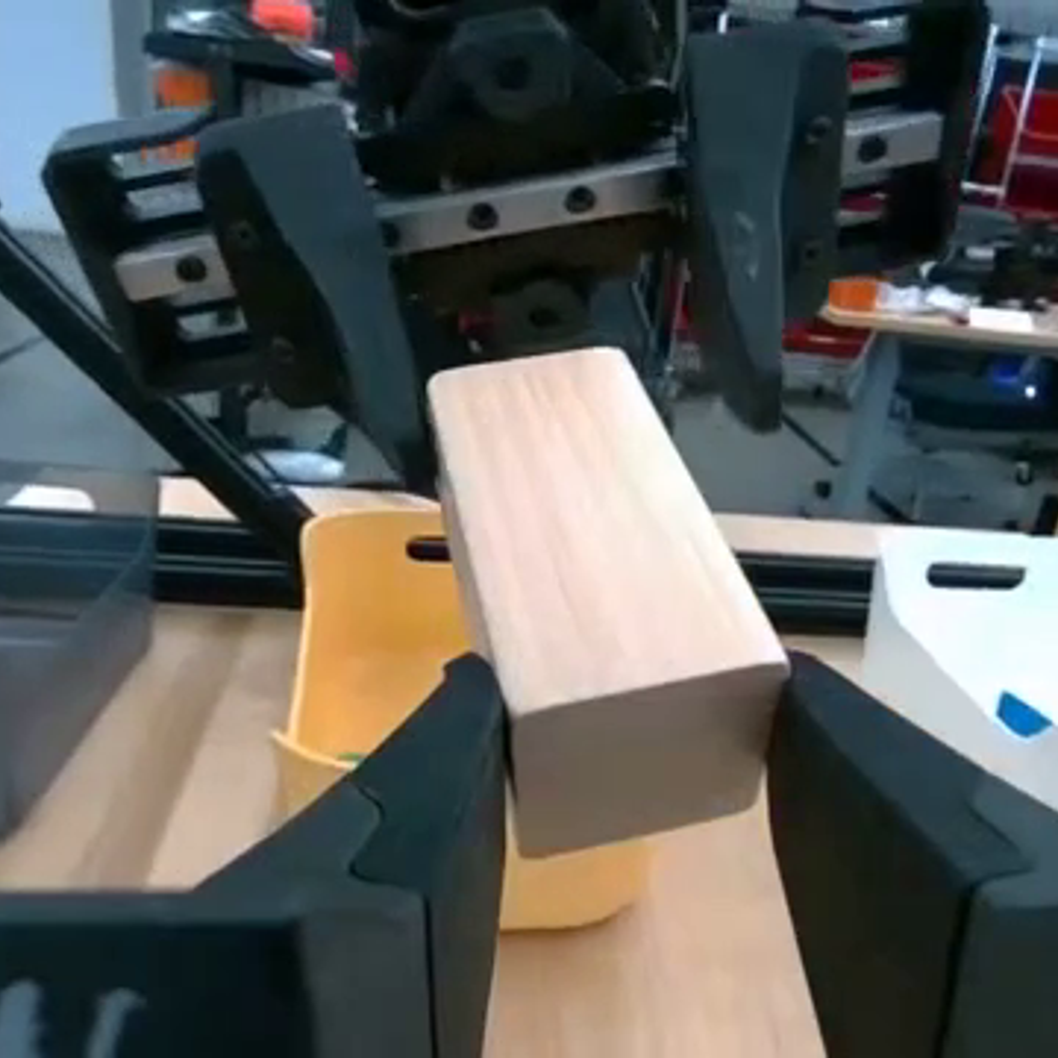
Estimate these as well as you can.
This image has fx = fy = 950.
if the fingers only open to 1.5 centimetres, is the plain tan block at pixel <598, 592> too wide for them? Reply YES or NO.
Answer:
YES
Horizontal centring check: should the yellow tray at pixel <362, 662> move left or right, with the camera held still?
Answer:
right
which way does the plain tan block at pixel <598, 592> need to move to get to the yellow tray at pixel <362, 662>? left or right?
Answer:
left
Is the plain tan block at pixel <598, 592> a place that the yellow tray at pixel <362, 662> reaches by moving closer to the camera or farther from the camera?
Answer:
closer
